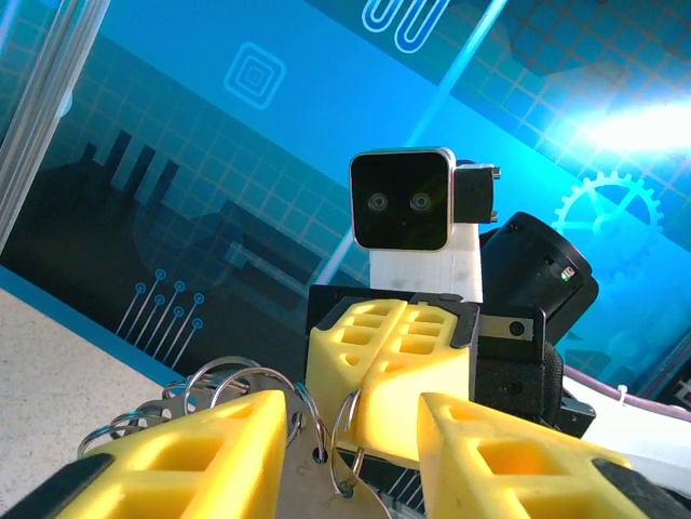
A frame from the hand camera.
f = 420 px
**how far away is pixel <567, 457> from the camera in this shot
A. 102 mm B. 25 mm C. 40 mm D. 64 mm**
D

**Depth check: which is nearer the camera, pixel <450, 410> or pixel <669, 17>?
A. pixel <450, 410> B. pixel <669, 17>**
A

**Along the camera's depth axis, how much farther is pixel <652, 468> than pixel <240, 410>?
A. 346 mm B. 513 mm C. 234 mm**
C

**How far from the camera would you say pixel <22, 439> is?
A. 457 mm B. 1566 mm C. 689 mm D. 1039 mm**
A

